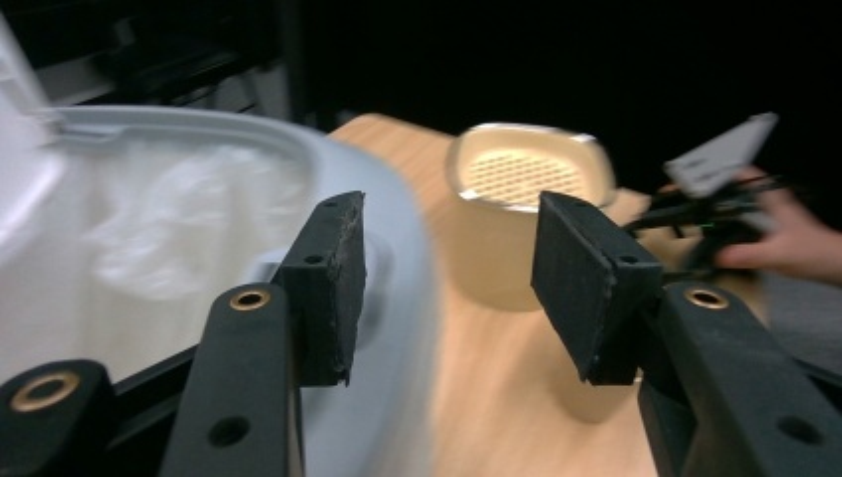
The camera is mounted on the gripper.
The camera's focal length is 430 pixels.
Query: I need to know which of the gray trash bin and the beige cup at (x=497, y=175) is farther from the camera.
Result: the beige cup
